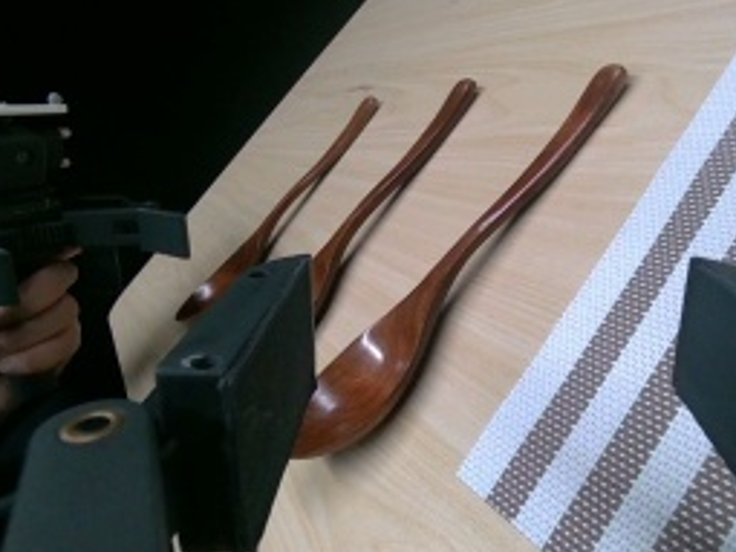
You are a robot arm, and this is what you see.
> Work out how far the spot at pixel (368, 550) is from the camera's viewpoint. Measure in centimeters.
18.5
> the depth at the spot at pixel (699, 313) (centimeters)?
7.9
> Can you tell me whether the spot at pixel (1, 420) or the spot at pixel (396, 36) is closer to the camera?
spot at pixel (1, 420)
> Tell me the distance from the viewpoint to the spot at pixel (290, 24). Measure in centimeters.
122.1
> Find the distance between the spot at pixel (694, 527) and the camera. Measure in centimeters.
12.2
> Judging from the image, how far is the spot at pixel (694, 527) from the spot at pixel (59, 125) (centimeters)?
37.1
